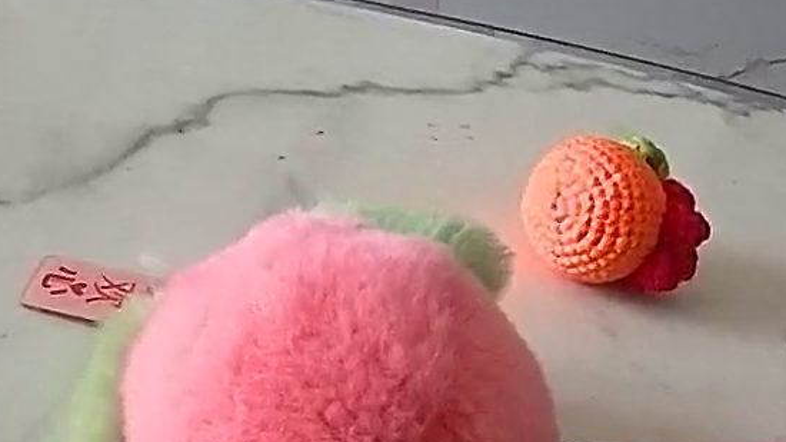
Q1. Between the fluffy pink plush fruit at 325,392 and the small orange crocheted fruit at 593,199, which is tinier in actual size?
A1. small orange crocheted fruit

Q2. Compared with the fluffy pink plush fruit at 325,392, which side is the small orange crocheted fruit at 593,199 on in the image, left or right?
A2. right

Q3. depth check: moving the fluffy pink plush fruit at 325,392 to the small orange crocheted fruit at 593,199, does it go closer to the camera or farther from it?
A3. farther

Q4. Where is the small pink tag at 70,289 relative to the fluffy pink plush fruit at 325,392 in the image, left or right?
A4. left

Q5. The fluffy pink plush fruit at 325,392 remains still. In the picture, must the small pink tag at 70,289 travel down or up to get to it?
A5. down

Q6. The small pink tag at 70,289 is where the fluffy pink plush fruit at 325,392 needs to go. Does it have to move closer to the camera or farther from the camera?
A6. farther

Q7. Down or up: in the picture, where is the small orange crocheted fruit at 593,199 compared with the fluffy pink plush fruit at 325,392?
A7. up

